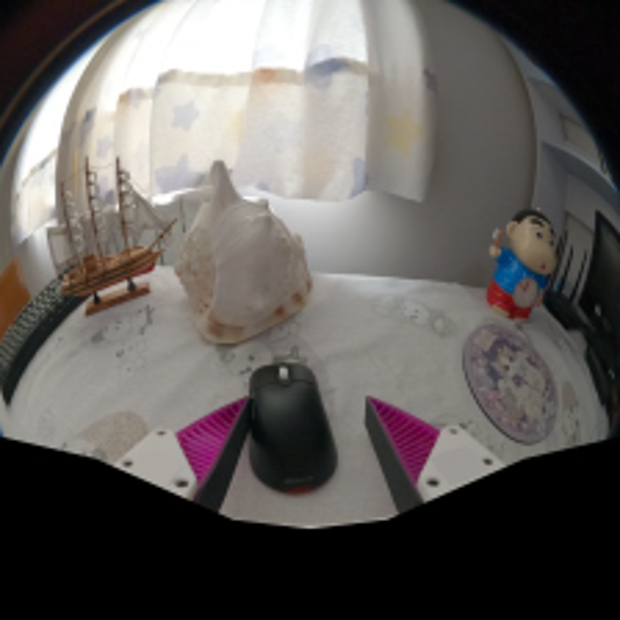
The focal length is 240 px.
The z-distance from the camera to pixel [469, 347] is 28.5 cm.
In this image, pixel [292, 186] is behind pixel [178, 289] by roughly 12.1 cm.
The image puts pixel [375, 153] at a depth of 47.3 cm.
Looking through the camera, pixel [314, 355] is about 26.5 cm away.
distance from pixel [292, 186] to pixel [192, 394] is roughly 43.4 cm
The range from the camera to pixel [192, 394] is 20.4 cm.
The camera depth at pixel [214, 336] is 25.8 cm.
